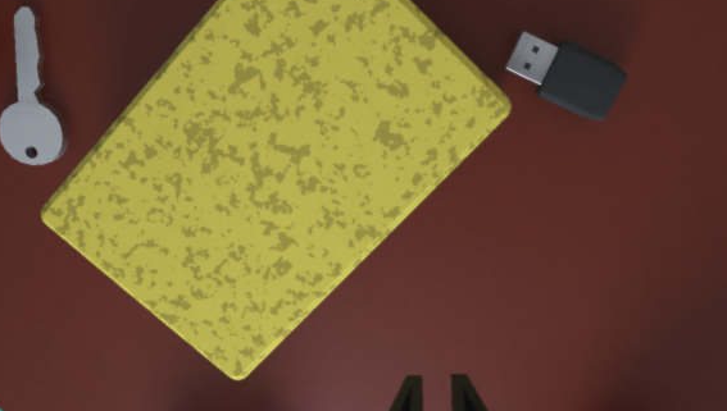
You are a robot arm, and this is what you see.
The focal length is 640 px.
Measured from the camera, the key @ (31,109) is 8.3 inches away.
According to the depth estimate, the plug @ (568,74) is 7.1 inches from the camera.
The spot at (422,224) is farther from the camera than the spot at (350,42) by 2.0 inches.
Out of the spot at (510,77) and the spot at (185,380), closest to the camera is the spot at (510,77).
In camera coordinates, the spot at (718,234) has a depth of 7.8 inches.
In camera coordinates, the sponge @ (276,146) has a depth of 6.6 inches.
